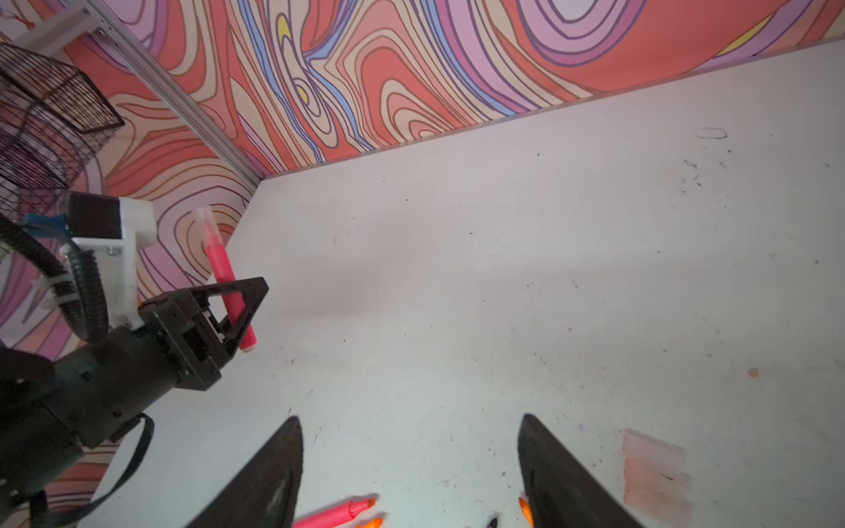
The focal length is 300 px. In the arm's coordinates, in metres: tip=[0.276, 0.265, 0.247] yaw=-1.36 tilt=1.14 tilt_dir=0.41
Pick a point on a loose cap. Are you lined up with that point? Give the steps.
Loose cap: pixel (655, 471)
Spot straight below the gripper: (503, 471)
Error right in the picture ≈ 0.116 m
Error up in the picture ≈ -0.002 m
Picture right, in the arm's axes = (cos(yaw), sin(yaw)) = (cos(-1.36), sin(-1.36)) = (0.209, -0.978)
Picture up, in the arm's axes = (-sin(yaw), cos(yaw)) = (0.978, 0.209)
Move = error right × picture right + error up × picture up = 0.116 × (0.209, -0.978) + (-0.002) × (0.978, 0.209) = (0.022, -0.114) m
New position = tip + move = (0.276, 0.265) + (0.022, -0.114) = (0.298, 0.151) m
Distance to move = √(0.022² + (-0.114)²) = 0.116 m
Lined up (within 0.02 m)? 0.116 ≥ 0.02, so no
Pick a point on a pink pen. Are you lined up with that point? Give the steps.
Pink pen: pixel (223, 269)
Spot straight below the gripper: (503, 471)
Error right in the picture ≈ -0.197 m
Error up in the picture ≈ 0.143 m
Picture right, in the arm's axes = (cos(yaw), sin(yaw)) = (cos(-1.36), sin(-1.36)) = (0.209, -0.978)
Picture up, in the arm's axes = (-sin(yaw), cos(yaw)) = (0.978, 0.209)
Move = error right × picture right + error up × picture up = -0.197 × (0.209, -0.978) + 0.143 × (0.978, 0.209) = (0.099, 0.223) m
New position = tip + move = (0.276, 0.265) + (0.099, 0.223) = (0.375, 0.488) m
Distance to move = √(0.099² + 0.223²) = 0.244 m
Lined up (within 0.02 m)? 0.244 ≥ 0.02, so no
